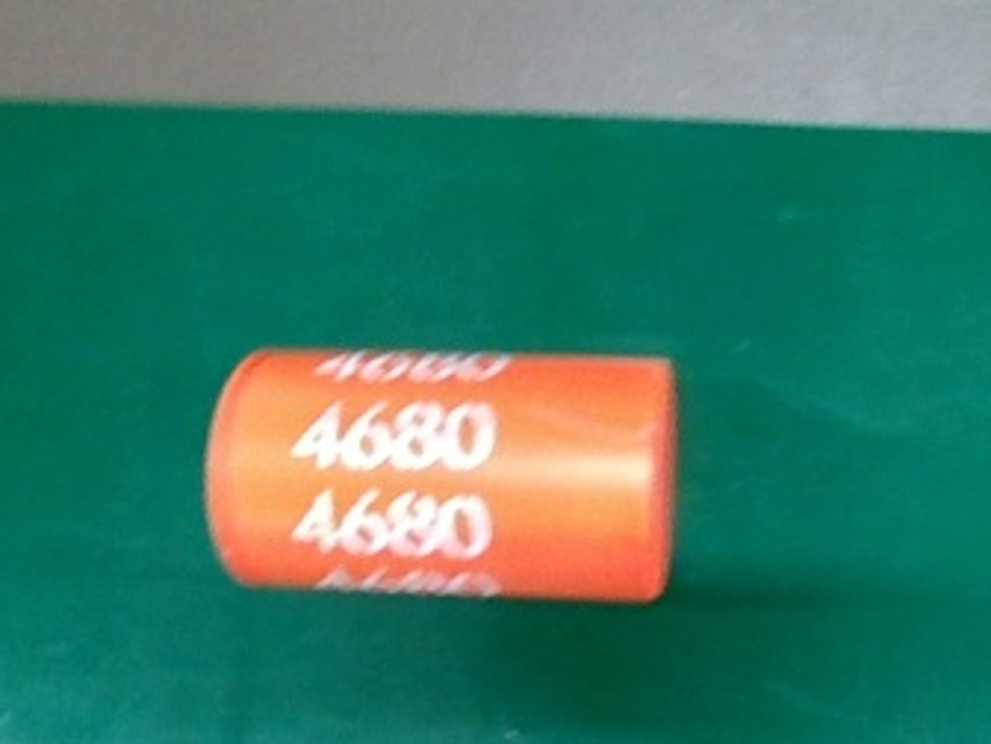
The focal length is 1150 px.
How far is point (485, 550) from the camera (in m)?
0.099
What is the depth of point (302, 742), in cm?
24.5
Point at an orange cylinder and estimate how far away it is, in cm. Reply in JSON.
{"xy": [443, 479], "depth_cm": 9.7}
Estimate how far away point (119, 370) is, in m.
0.244
